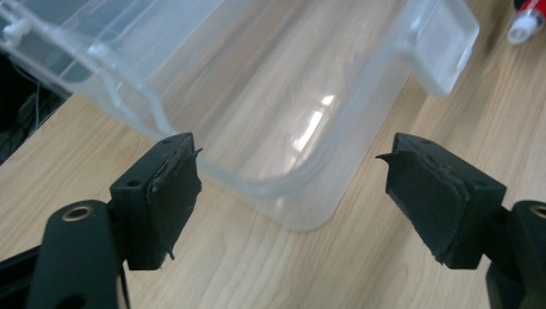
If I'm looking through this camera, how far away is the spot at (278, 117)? Approximately 11.0 in.
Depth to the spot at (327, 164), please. Approximately 9.4 in.
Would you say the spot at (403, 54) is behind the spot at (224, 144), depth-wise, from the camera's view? No.
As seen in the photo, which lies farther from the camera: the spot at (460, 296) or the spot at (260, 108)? The spot at (260, 108).
